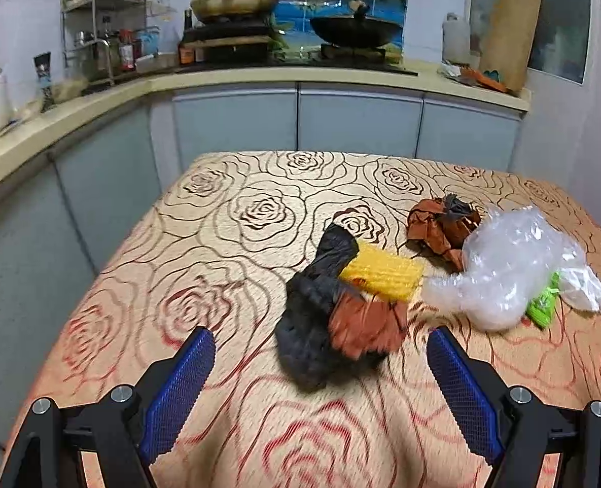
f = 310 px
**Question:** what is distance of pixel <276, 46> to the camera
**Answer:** About 115.1 centimetres.

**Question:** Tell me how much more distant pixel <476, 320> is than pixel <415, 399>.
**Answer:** About 3.0 centimetres.

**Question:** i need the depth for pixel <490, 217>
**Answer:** About 18.4 centimetres.

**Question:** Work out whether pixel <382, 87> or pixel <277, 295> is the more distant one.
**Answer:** Pixel <382, 87>.

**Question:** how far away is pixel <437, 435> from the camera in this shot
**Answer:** About 13.9 centimetres.

